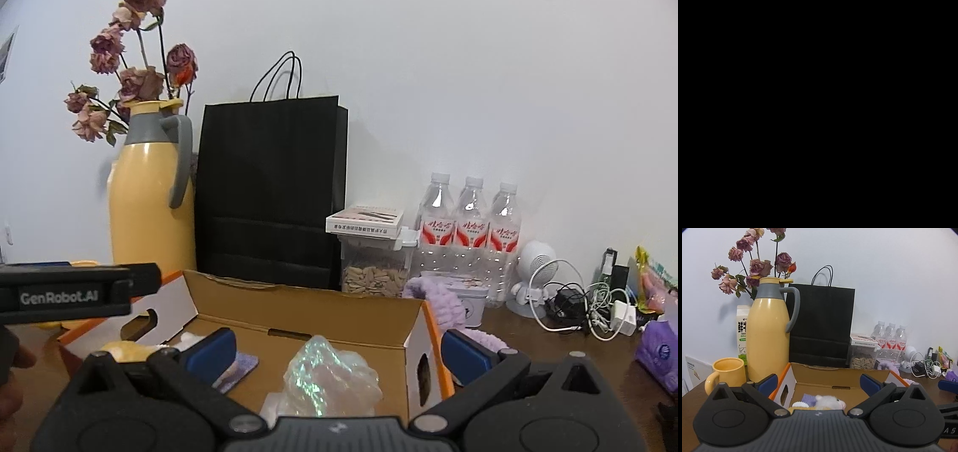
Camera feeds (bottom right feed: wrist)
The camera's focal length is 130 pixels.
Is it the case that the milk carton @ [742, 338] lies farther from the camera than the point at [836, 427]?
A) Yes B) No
A

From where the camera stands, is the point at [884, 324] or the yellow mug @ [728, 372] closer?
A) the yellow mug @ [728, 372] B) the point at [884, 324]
A

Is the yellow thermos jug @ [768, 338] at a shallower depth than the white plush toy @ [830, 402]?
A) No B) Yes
A

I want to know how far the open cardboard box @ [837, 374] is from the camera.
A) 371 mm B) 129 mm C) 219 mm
A

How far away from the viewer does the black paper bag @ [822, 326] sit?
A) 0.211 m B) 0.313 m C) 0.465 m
C

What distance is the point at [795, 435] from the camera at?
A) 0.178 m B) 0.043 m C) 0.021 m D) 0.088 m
B

